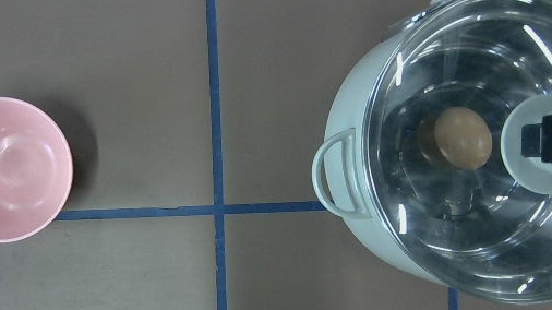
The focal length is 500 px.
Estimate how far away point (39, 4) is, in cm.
51.7
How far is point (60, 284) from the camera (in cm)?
52.4
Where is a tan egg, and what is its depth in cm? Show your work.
Position in the image: (460, 131)
Endpoints: (440, 114), (485, 160)
Size in the image = √((485 − 440)² + (160 − 114)²) = 64 px
Physical size ≈ 5.5 cm
Depth = focal length × physical size / size in the image = 500 × 5.5 / 64 = 43.0 cm
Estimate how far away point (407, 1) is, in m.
0.517
